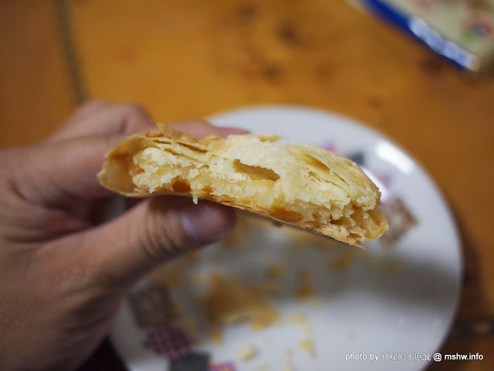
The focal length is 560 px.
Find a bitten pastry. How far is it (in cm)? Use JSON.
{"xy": [251, 179], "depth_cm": 17.9}
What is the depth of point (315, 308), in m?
0.25
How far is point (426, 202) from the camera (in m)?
0.25
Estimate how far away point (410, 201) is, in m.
0.26
